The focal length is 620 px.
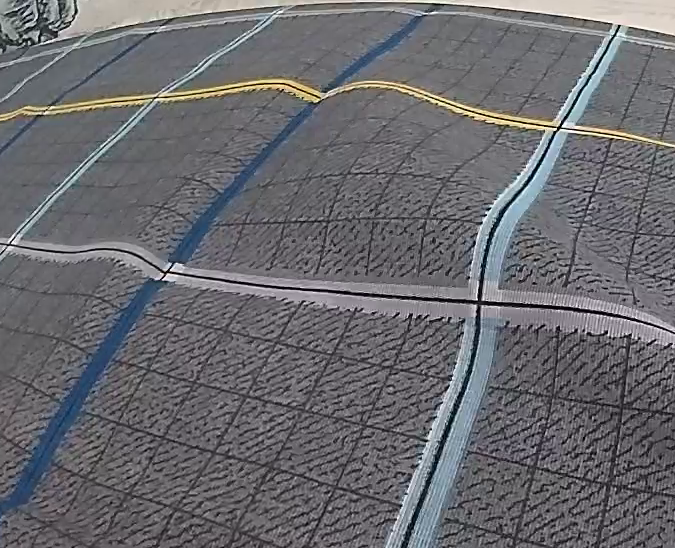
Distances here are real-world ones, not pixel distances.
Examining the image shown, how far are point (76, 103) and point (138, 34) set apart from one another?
109 millimetres

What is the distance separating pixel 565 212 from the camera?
17.4cm

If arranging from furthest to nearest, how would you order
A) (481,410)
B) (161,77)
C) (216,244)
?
(161,77), (216,244), (481,410)

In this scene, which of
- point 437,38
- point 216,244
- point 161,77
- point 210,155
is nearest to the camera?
point 216,244

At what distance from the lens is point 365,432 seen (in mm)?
132

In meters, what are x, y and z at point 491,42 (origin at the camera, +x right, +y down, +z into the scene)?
(0.068, -0.115, 0.280)

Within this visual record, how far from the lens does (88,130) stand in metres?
0.303

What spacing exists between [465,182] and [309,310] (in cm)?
6.5

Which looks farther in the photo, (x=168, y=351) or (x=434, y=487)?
(x=168, y=351)

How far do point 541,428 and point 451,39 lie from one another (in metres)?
0.225

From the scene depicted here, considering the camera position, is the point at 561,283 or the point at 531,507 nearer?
the point at 531,507

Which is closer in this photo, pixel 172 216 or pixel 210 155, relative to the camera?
pixel 172 216

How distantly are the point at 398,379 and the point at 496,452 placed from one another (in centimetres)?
3.0

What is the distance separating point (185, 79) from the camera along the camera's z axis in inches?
12.55

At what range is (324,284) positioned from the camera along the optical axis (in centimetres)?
17.0

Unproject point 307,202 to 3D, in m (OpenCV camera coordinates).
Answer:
(-0.010, -0.023, 0.201)

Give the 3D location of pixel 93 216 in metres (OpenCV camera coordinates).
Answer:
(-0.098, -0.025, 0.232)

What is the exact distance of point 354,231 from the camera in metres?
0.183

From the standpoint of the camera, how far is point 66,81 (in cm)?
38.7

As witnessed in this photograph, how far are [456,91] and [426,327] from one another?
0.132 metres

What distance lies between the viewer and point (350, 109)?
9.60 inches

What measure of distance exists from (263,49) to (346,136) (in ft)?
0.428

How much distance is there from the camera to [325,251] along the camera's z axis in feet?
0.592
